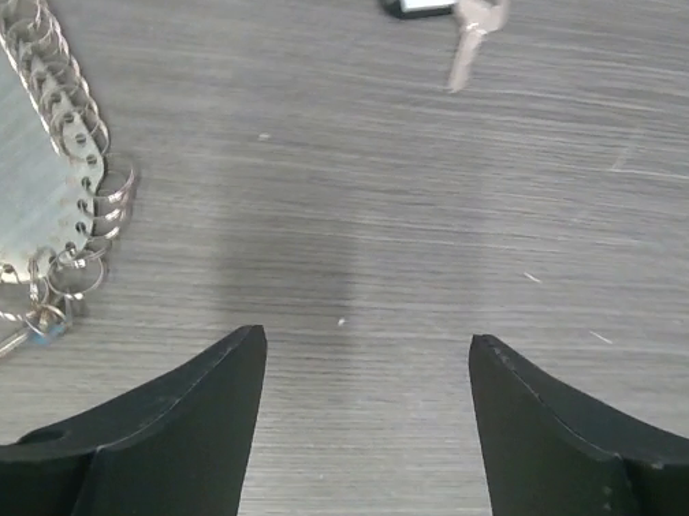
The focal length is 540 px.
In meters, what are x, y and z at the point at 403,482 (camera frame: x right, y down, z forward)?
(0.028, 0.107, 0.249)

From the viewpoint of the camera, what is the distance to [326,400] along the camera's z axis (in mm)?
246

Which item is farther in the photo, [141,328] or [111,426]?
[141,328]

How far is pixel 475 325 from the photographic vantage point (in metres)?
0.253

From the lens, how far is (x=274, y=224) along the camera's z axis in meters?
0.244

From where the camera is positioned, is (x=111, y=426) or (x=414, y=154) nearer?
(x=111, y=426)

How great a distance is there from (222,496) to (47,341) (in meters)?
0.161

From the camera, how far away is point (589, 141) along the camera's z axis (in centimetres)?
25.9

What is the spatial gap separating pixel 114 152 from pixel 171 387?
0.167 m

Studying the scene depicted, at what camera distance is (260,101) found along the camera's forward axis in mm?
244

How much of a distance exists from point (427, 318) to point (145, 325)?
127mm

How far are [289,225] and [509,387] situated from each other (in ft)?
0.514

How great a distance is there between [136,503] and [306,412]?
0.582ft

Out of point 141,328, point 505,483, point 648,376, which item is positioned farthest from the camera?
point 648,376

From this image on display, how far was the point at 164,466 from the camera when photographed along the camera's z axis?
8.2 cm

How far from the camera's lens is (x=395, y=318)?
249 millimetres

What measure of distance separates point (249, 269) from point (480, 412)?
13.9 cm

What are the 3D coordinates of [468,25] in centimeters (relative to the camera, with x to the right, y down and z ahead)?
(5.8, -10.9, 25.2)

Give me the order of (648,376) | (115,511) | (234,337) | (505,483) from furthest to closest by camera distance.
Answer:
(648,376) → (234,337) → (505,483) → (115,511)

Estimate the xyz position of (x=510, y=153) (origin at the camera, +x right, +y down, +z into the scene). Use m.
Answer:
(0.080, -0.050, 0.255)

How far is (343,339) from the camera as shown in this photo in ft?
0.810

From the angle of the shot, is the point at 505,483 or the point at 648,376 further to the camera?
the point at 648,376

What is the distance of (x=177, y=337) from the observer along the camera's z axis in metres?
0.240
